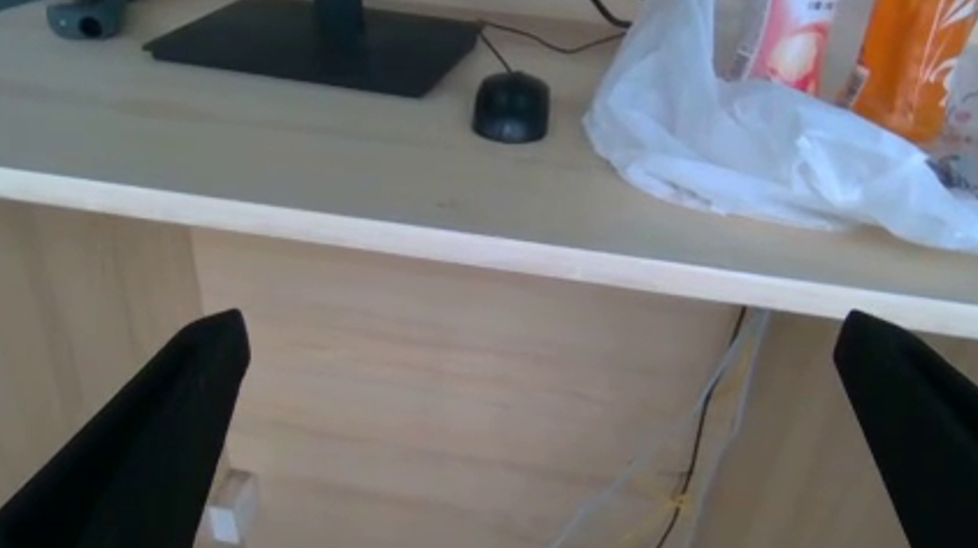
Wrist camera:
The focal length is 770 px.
depth order the translucent white plastic shopping bag @ (737, 149) vs the black computer mouse @ (509, 117) - farther: The black computer mouse.
estimated width of the black computer mouse @ (509, 117): 51mm.
